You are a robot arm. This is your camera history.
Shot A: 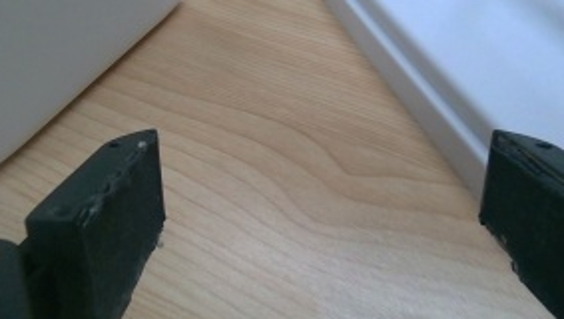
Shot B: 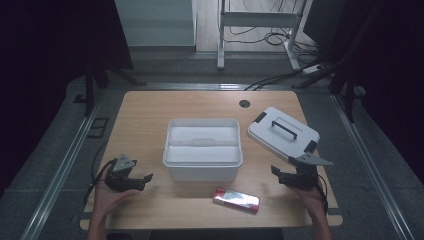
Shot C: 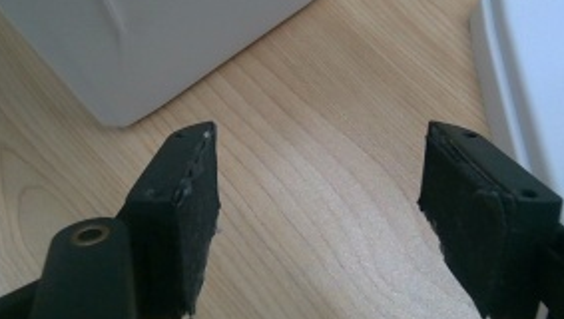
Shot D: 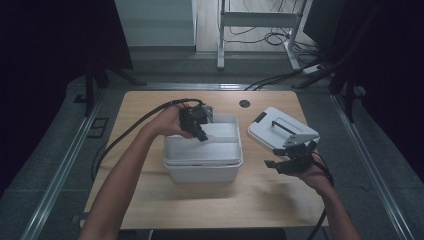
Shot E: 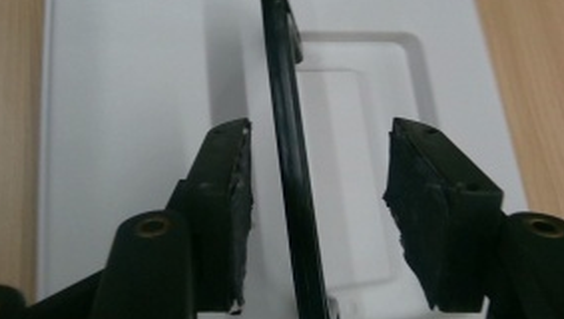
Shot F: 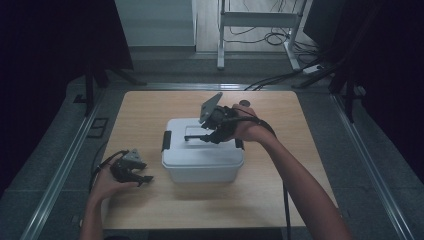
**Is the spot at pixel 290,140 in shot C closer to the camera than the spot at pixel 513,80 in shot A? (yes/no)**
no

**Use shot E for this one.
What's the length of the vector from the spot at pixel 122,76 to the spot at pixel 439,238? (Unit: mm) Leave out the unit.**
140

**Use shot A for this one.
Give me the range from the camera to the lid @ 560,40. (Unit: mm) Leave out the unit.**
167

